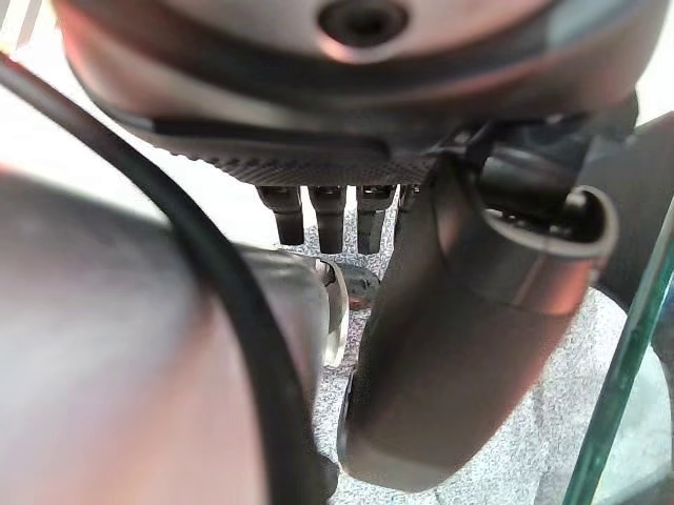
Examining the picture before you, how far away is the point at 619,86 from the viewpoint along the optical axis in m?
0.048

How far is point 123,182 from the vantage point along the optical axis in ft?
0.245

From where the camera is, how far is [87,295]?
0.061m

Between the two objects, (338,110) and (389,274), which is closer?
(338,110)

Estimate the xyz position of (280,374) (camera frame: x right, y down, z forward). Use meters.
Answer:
(-0.022, 0.033, 0.097)

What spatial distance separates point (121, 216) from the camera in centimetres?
7.0

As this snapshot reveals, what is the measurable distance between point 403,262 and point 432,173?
0.063ft

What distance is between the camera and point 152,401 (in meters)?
0.068

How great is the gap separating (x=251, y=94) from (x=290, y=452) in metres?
0.093

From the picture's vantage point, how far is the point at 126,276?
0.067 metres

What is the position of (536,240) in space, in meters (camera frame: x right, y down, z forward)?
(0.030, -0.004, 0.051)

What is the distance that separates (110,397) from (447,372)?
66 mm

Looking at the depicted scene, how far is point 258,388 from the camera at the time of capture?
88 mm

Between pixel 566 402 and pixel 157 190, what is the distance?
2.372ft

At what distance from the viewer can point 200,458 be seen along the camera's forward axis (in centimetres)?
7.5

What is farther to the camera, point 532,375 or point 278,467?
point 278,467

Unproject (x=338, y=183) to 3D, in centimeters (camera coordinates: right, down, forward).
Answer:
(-0.3, -2.2, 8.4)

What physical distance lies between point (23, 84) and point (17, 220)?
0.034 m

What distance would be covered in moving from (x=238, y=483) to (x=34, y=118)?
9.7 centimetres

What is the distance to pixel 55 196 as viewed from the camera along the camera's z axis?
65 millimetres
